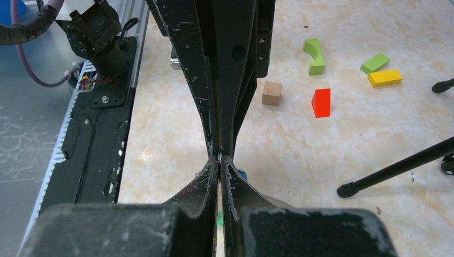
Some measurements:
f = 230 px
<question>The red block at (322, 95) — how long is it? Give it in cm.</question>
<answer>It measures roughly 4.8 centimetres.</answer>
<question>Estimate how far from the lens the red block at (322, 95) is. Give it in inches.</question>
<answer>That's 15.3 inches.</answer>
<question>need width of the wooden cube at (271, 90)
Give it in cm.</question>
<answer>Best guess: 2.9 centimetres.</answer>
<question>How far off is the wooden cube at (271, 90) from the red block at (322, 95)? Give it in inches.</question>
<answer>That's roughly 3.3 inches.</answer>
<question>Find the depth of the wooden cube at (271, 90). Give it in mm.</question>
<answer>Roughly 400 millimetres from the viewpoint.</answer>
